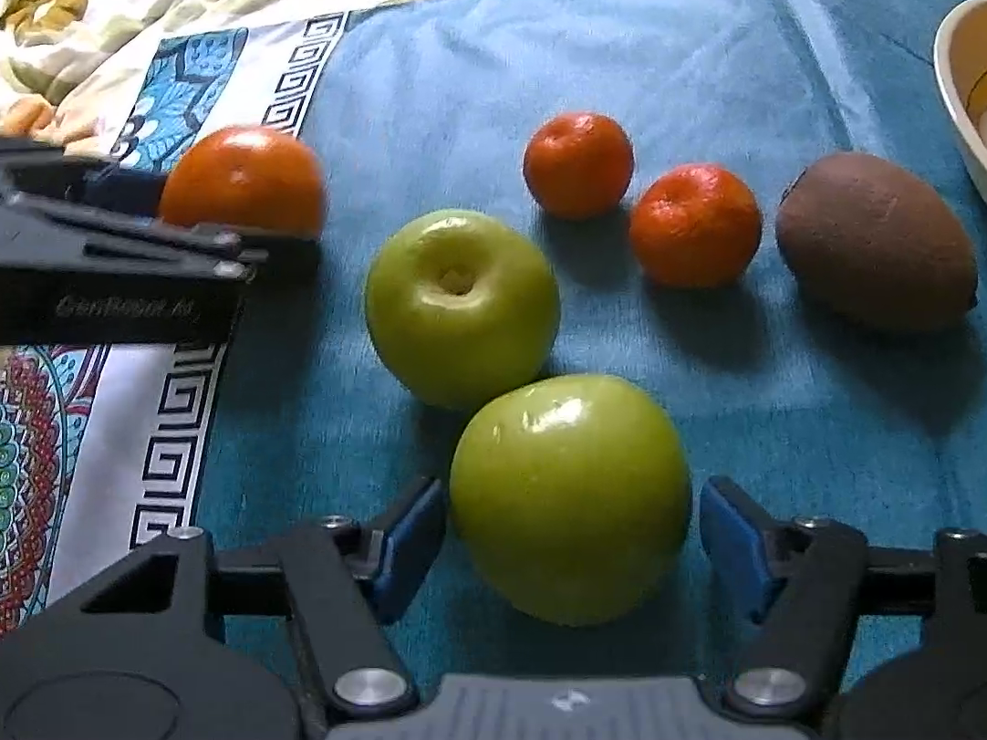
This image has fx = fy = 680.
Input: Tell me if the green apple at column 570, row 474 would slide into a 10 centimeters opening without touching the sides. True or false?
Output: True.
Input: What's the depth of the brown kiwi in this frame?
Output: 18 centimeters.
Input: The green apple at column 570, row 474 is how far from the camera?
Output: 12 centimeters.
